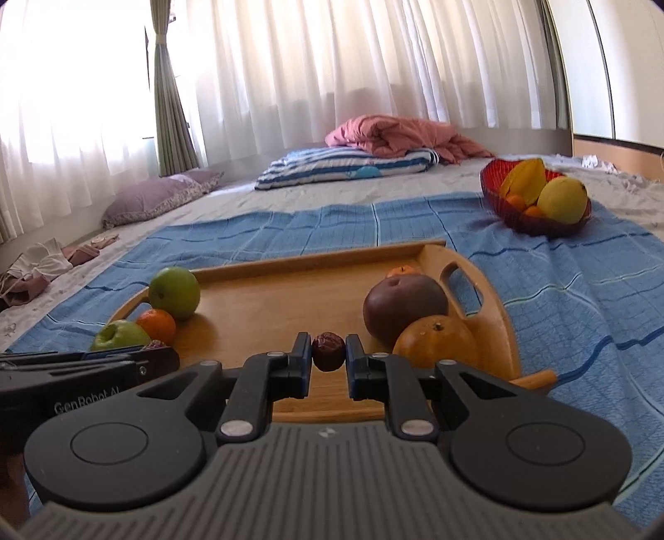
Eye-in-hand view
From this vantage point, how far off is the spot at pixel (470, 74)? Depth: 1321 millimeters.
Okay, the spot at pixel (543, 297) versus the red bowl at (494, 197): which one's closer to the camera? The closer one is the spot at pixel (543, 297).
Looking at this photo, is the spot at pixel (386, 36) or the spot at pixel (172, 261) farther from where the picture was taken? The spot at pixel (386, 36) is further away.
